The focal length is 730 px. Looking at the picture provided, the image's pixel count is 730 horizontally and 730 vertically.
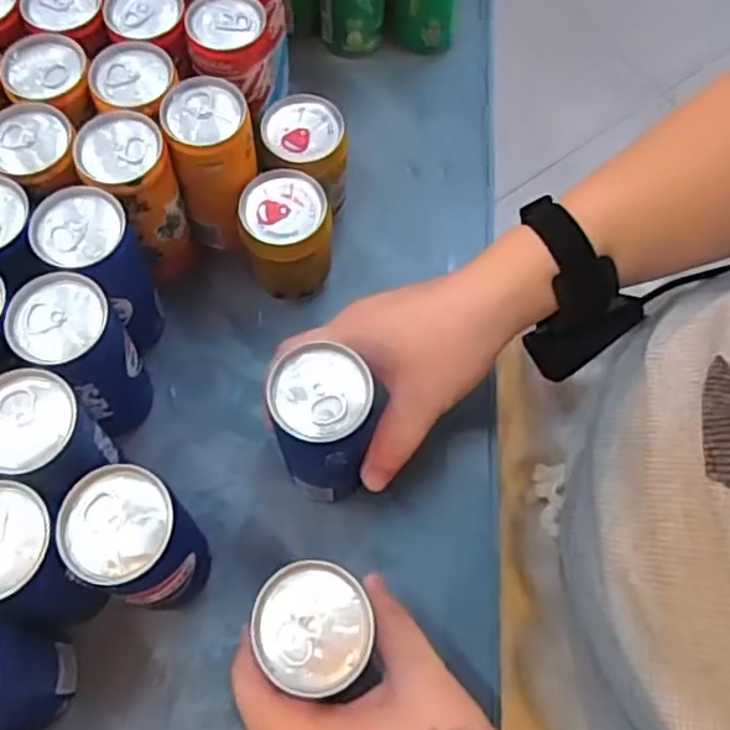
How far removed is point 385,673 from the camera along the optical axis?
38.0 centimetres

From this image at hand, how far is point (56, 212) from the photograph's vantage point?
40.0 centimetres

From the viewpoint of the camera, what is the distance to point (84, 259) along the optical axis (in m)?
0.393

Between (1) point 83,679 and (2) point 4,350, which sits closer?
(2) point 4,350

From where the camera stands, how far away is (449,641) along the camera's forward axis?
47.7 centimetres

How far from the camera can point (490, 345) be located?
0.413 metres

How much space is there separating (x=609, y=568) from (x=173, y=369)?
1.004 ft

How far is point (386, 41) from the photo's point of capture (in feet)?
1.998

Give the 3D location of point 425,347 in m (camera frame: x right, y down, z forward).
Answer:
(0.031, -0.014, 0.414)

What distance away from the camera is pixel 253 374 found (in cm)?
54.3

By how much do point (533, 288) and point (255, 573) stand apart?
0.252 metres

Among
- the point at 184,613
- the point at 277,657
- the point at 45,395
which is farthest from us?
the point at 184,613

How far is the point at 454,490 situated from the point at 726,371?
8.70 inches

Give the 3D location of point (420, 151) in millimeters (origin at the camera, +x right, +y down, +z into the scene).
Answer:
(45, -188, 610)

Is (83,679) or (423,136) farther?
(423,136)

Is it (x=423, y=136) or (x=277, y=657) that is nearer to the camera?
(x=277, y=657)

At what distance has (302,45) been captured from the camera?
1.959ft

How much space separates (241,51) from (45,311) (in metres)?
0.214

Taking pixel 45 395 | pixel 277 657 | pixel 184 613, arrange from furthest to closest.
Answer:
1. pixel 184 613
2. pixel 45 395
3. pixel 277 657

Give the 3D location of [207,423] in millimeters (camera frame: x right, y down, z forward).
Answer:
(-113, 36, 515)

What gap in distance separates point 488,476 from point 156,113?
0.318 meters

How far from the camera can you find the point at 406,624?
0.403 m

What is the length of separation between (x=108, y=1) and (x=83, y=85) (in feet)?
0.235
